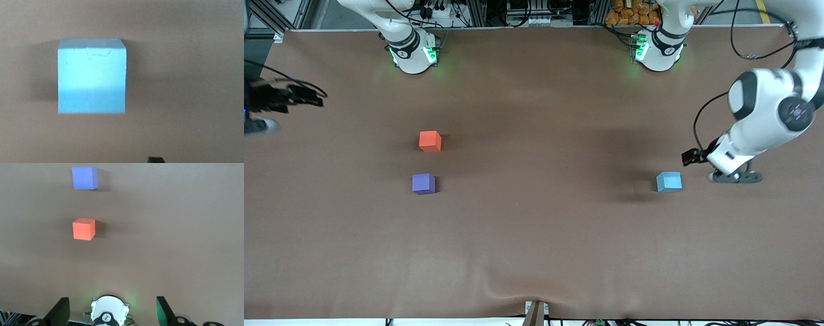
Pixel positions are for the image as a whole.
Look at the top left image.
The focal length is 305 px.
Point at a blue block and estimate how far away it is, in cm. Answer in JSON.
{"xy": [92, 76], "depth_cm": 26.0}
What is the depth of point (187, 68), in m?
0.320
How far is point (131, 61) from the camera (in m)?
0.319
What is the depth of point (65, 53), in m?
0.256
